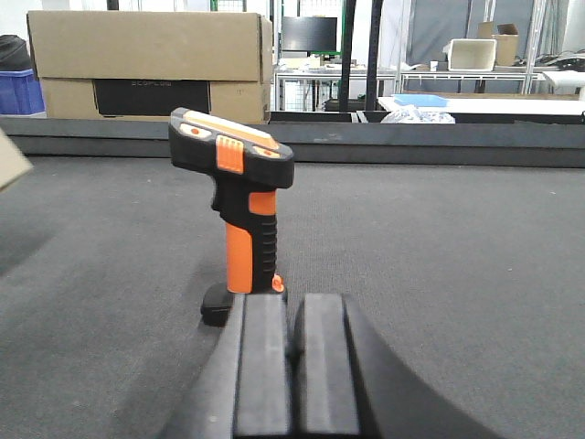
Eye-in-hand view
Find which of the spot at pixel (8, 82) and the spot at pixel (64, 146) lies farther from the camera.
spot at pixel (8, 82)
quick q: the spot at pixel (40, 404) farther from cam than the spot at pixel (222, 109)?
no
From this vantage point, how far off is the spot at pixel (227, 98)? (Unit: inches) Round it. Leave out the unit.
39
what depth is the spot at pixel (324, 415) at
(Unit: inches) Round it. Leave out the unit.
3
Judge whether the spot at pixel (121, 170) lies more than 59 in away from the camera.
no
